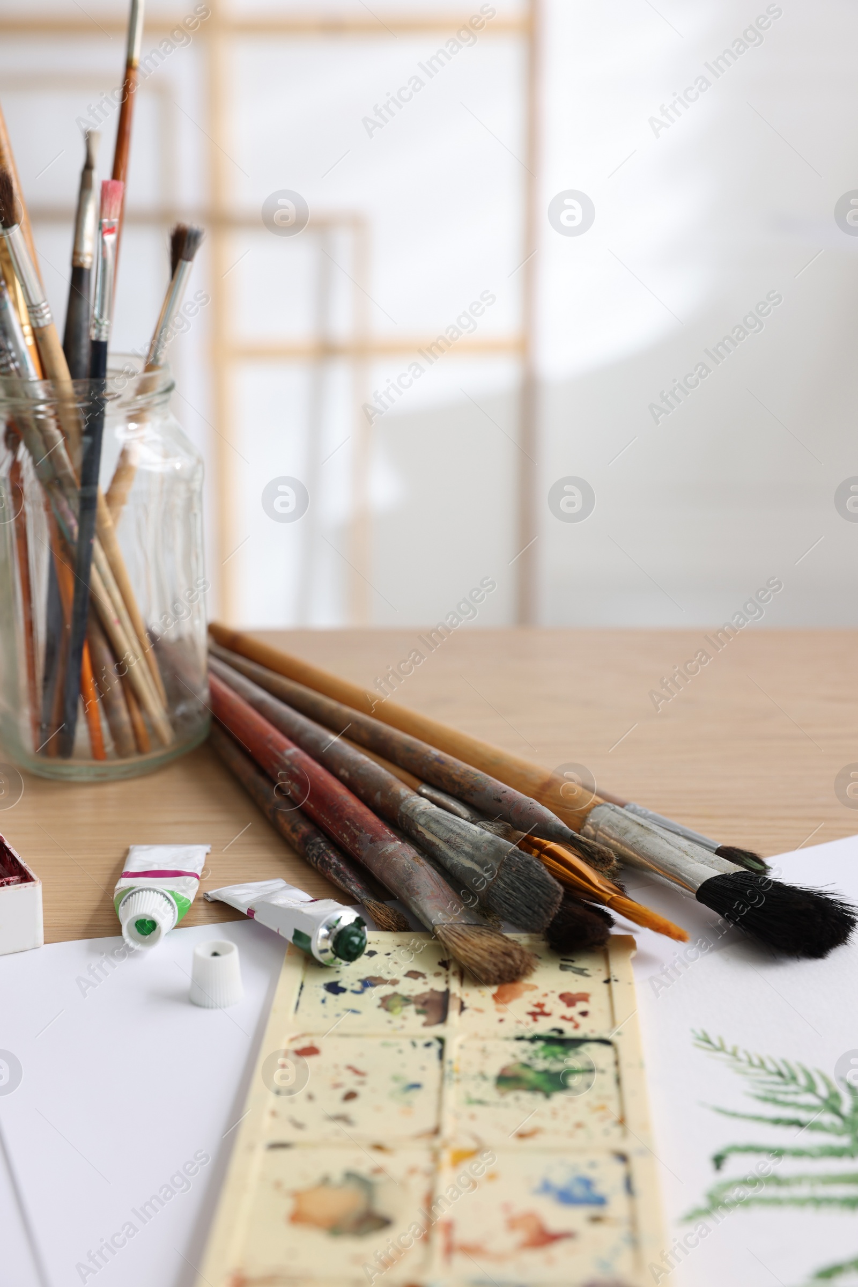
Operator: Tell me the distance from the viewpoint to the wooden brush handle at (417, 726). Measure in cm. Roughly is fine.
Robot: 57
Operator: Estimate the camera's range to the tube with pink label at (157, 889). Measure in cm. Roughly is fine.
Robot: 50
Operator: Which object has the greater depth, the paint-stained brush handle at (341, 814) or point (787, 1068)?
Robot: paint-stained brush handle at (341, 814)
